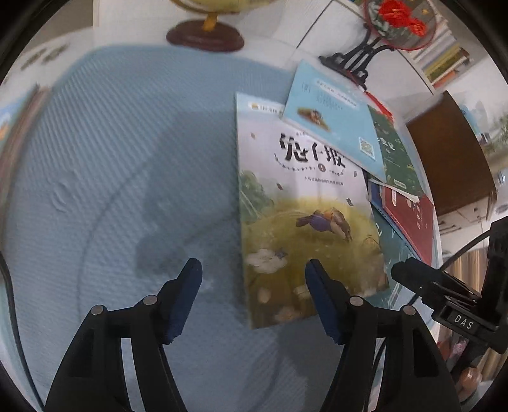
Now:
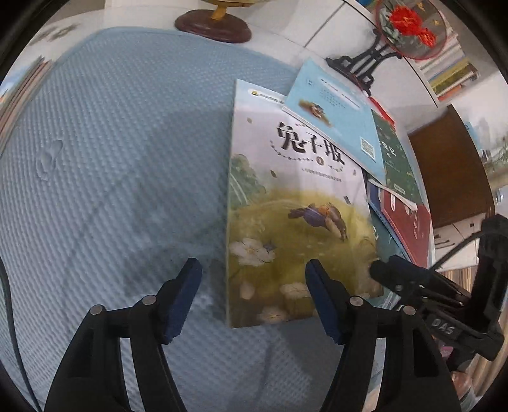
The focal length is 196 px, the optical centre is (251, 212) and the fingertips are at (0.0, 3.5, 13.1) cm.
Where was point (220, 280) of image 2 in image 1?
[240, 289]
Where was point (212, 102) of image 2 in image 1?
[214, 119]
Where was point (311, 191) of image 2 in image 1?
[316, 198]
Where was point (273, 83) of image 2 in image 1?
[270, 93]
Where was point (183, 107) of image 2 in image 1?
[186, 127]
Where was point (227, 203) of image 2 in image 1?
[240, 219]
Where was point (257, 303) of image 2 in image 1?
[273, 306]
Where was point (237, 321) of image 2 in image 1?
[257, 324]
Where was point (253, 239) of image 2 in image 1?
[266, 249]
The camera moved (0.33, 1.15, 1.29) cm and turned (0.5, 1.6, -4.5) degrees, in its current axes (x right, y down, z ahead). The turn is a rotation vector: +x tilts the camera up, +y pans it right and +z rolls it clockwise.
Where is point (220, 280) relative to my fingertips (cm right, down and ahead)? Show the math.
Same point in image 1: (240, 289)
Lens distortion: small
With the camera's turn undone = (240, 289) rotated by (-0.5, -1.6, 4.5) degrees = (228, 290)
Parallax in y = 290 - 280 = 10 px
Pixels from centre = 290 - 212 = 78 px
Depth = (focal length * move down - pixels from centre * move ahead) / parallax = (196 * 1.15 - 78 * 1.29) / 10 = (225.4 - 100.62) / 10 = 124.78 / 10 = 12.5 cm
Right of the camera ~ -2.1 cm
Down from the camera ~ 4.6 cm
From the fingertips = (right, down, depth) - fingertips = (-2.1, 4.6, 12.5) - (0.0, 3.5, 13.1) = (-2.1, 1.1, -0.6) cm
Would the fingertips close on that exact spot? maybe
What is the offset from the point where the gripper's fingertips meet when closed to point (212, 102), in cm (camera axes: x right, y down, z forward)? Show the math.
Same point in image 1: (214, 119)
Lens distortion: too large to triangulate
Depth by eye ~ 15.6 cm
Right of the camera ~ -3.6 cm
Down from the camera ~ -10.0 cm
From the fingertips = (right, down, depth) - fingertips = (-3.6, -10.0, 15.6) - (0.0, 3.5, 13.1) = (-3.6, -13.5, 2.5) cm
Would the fingertips close on that exact spot? no
